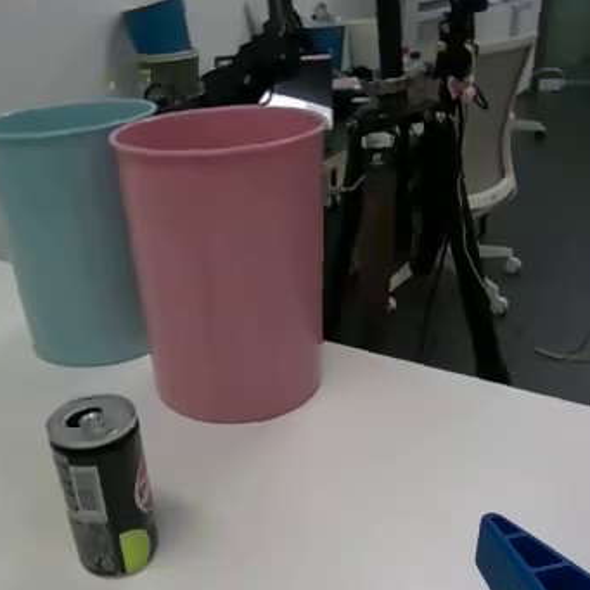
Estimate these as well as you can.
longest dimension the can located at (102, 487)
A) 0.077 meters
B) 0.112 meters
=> B
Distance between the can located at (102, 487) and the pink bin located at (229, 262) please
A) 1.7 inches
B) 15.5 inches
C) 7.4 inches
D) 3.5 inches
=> C
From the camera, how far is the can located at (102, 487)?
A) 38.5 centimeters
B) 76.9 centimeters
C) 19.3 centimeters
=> A
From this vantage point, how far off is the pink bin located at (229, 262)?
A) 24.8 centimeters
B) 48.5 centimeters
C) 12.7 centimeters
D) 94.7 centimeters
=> B
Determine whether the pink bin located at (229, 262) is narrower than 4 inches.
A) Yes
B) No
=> B
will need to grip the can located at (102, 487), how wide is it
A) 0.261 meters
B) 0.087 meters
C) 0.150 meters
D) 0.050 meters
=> D
